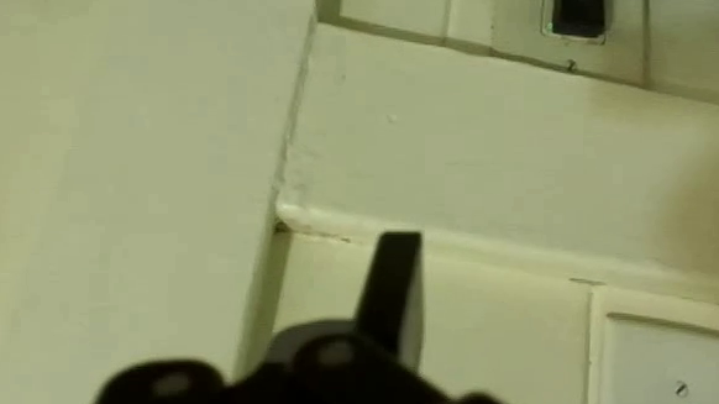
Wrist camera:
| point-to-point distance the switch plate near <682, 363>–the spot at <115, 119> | 26.7 centimetres |
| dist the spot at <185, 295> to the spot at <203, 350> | 2.3 centimetres |
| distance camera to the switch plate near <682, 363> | 39.0 centimetres |
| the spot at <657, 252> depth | 39.5 centimetres |
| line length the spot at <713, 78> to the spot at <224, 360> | 28.5 centimetres |
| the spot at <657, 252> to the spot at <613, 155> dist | 5.1 centimetres |
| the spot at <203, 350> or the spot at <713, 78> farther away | The spot at <713, 78> |
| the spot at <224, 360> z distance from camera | 35.8 centimetres |
